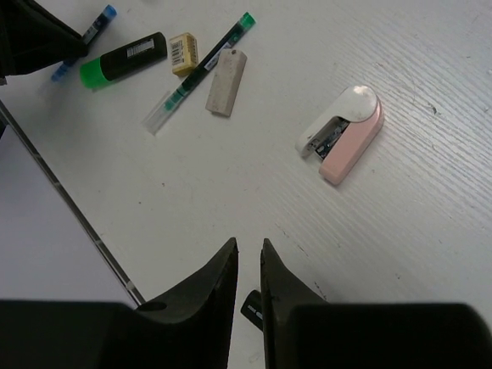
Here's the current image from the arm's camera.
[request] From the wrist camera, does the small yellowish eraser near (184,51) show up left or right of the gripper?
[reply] Left, no doubt.
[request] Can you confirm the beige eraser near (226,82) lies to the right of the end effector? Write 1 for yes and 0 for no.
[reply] 0
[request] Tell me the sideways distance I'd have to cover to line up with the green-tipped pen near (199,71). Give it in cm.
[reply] From here, 5.2 centimeters to the left.
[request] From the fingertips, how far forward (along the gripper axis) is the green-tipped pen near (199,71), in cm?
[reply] Roughly 20.3 centimeters ahead of the tips.
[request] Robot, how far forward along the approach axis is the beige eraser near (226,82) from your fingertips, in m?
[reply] That'd be 0.180 meters.
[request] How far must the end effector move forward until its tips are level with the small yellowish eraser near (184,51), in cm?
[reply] 21.6 centimeters in the pointing direction.
